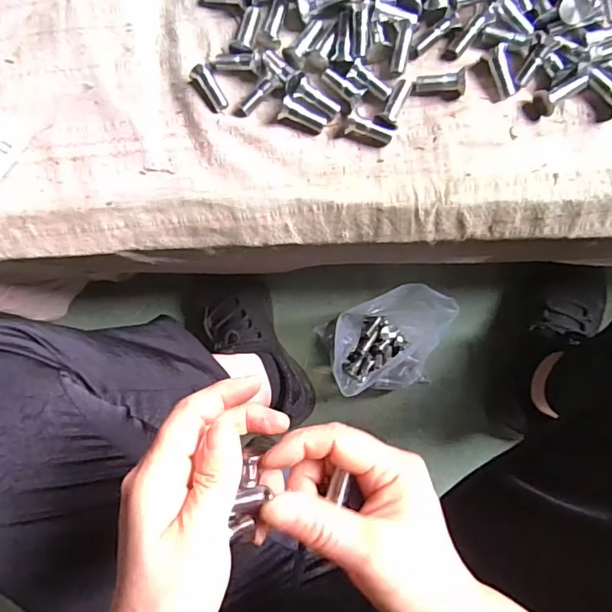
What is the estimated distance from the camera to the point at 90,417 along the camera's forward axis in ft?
1.189

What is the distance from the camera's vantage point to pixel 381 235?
1.321ft

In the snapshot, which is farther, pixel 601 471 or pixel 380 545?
pixel 601 471

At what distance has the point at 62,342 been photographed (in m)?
0.386

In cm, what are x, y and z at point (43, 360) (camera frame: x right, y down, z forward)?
(-19.0, 3.9, 36.3)

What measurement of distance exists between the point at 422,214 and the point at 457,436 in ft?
1.240

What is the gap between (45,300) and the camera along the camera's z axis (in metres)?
0.626

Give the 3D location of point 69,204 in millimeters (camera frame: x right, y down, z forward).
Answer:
(-185, -79, 393)

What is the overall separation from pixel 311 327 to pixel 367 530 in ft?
1.482

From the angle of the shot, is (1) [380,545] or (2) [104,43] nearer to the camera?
(1) [380,545]

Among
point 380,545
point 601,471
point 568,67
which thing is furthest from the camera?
point 568,67

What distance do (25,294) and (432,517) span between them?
520 millimetres

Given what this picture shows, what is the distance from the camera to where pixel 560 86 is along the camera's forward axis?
1.208ft

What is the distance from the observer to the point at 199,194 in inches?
15.11

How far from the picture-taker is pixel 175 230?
400 mm

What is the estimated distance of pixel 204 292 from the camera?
0.675 metres

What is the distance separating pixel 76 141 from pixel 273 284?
1.063 ft

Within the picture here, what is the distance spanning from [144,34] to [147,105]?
59mm

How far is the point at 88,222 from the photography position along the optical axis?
1.302 ft

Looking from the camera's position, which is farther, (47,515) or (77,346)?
(77,346)

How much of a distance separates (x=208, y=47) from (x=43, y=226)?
19.1 centimetres

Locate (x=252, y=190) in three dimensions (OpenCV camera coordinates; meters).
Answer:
(-0.040, -0.087, 0.383)

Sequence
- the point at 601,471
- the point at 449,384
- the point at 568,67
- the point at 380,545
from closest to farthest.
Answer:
the point at 380,545 → the point at 601,471 → the point at 568,67 → the point at 449,384
